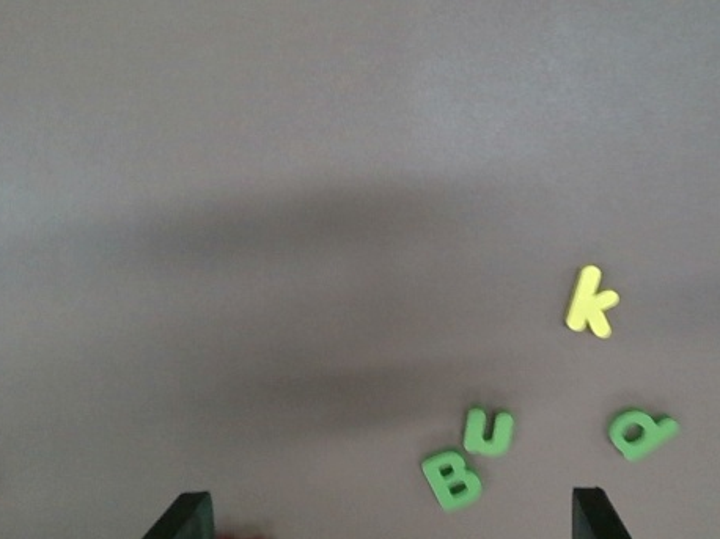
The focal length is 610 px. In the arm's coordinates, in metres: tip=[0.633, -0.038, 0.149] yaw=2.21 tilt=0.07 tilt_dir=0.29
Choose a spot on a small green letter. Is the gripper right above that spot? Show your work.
Small green letter: at (456, 486)
Going straight down, the gripper lands at: (416, 341)
Offset right in the image ≈ 0.020 m
Offset up in the image ≈ -0.080 m
Image right, in the arm's axes = (cos(yaw), sin(yaw)) = (cos(2.21), sin(2.21)) = (-0.597, 0.803)
Image up, in the arm's axes = (-sin(yaw), cos(yaw)) = (-0.803, -0.597)
Move = offset right × image right + offset up × image up = 0.020 × (-0.597, 0.803) + (-0.080) × (-0.803, -0.597) = (0.052, 0.064) m
New position = tip + move = (0.633, -0.038) + (0.052, 0.064) = (0.685, 0.026) m
Length of the move = √(0.052² + 0.064²) = 0.082 m
Lined up (within 0.02 m)? 0.082 ≥ 0.02, so no
